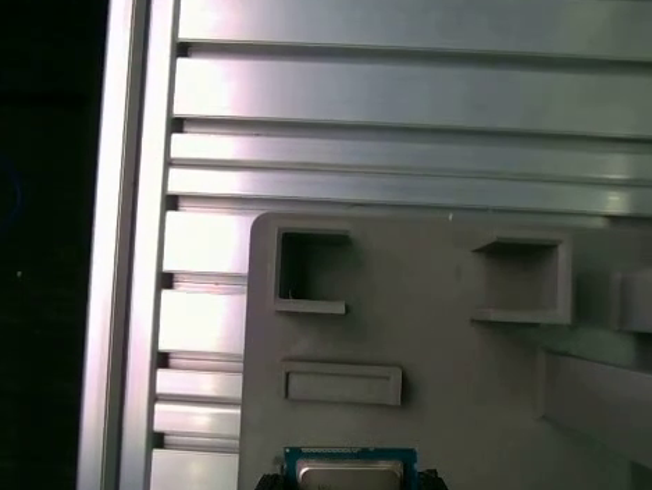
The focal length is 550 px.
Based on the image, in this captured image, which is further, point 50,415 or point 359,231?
point 50,415

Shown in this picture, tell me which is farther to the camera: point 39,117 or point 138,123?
point 39,117

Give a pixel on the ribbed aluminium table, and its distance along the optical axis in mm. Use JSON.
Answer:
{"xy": [431, 77], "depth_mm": 286}

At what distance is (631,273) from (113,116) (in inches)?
10.40

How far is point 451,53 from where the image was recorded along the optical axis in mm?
288

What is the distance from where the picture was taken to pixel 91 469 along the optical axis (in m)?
0.266

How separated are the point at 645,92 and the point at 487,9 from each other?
9.1 cm

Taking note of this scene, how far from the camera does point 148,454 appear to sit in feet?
0.880

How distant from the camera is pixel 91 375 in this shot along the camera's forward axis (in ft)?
0.887

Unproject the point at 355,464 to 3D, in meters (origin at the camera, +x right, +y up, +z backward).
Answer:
(0.008, -0.060, -0.148)

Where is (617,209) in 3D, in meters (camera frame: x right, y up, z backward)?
(0.147, 0.018, -0.278)

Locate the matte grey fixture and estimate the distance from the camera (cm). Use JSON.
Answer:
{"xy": [487, 398], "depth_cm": 26.1}

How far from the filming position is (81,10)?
119.6 cm

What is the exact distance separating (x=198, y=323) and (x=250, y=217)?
60 millimetres

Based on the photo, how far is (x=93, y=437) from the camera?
0.878 ft

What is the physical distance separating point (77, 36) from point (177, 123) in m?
1.081

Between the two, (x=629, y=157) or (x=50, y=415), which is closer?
(x=629, y=157)

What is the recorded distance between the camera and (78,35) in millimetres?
1191

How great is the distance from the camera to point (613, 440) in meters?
0.192
